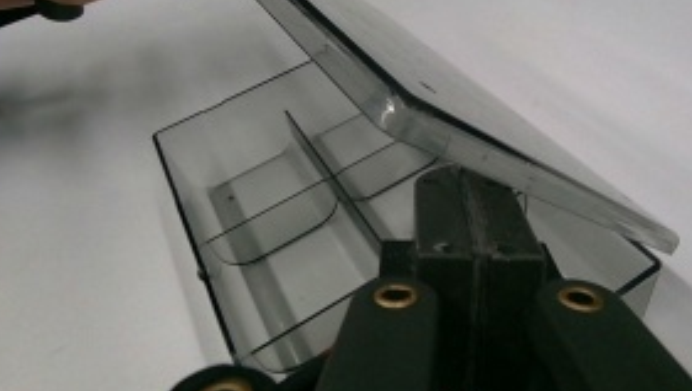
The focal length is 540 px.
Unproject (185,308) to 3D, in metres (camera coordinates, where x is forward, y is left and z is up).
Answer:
(0.244, 0.069, -0.049)

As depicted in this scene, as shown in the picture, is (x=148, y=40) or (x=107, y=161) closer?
(x=107, y=161)

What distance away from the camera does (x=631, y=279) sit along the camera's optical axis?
0.159 meters

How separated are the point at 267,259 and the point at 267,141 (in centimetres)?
6.9

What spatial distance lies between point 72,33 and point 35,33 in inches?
1.73

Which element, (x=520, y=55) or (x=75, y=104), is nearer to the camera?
(x=520, y=55)

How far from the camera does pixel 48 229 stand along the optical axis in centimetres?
30.4

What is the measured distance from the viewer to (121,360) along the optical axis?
0.235 m

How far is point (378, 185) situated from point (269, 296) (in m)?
0.072

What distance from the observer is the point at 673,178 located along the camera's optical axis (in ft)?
0.726

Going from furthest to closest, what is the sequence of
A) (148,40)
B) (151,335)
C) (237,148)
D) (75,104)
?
(148,40)
(75,104)
(237,148)
(151,335)

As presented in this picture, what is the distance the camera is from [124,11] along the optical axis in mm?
478

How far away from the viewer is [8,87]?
432 millimetres

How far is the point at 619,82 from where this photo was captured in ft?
0.877

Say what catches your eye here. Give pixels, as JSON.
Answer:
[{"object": "raised lid", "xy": [375, 75]}]

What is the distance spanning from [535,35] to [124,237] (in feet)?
0.840

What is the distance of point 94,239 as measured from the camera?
0.949 ft

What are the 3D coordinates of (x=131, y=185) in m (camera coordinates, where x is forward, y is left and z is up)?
(0.311, 0.118, 0.006)
